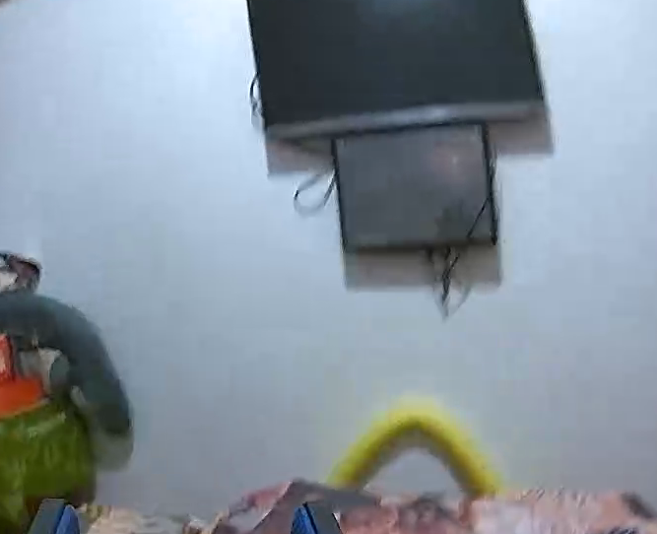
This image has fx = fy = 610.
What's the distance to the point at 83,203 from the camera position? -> Maybe 1.78 m.
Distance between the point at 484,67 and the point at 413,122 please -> It's about 0.24 m.
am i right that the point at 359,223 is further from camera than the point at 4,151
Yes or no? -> no
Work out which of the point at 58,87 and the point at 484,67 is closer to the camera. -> The point at 484,67.
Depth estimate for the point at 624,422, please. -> 1.49 m from the camera.
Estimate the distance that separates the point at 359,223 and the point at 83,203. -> Approximately 0.87 m.
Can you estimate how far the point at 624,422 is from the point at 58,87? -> My estimate is 1.96 m.
